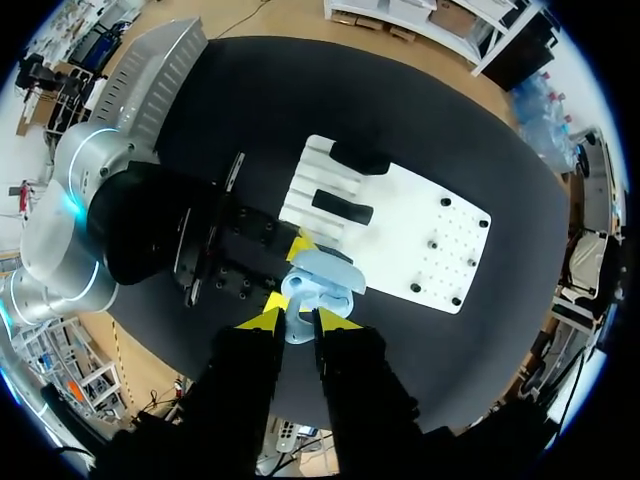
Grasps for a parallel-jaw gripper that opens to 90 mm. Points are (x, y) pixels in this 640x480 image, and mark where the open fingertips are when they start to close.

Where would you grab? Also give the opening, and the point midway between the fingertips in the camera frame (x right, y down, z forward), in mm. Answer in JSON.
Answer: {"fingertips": [[351, 180], [362, 146]], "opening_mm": 47, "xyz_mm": [60, -84, 238]}

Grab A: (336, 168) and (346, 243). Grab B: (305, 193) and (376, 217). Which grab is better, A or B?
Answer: B

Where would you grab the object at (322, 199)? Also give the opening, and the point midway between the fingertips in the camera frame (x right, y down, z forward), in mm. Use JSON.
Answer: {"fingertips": [[305, 197], [376, 216]], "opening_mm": 87, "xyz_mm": [40, -31, 244]}

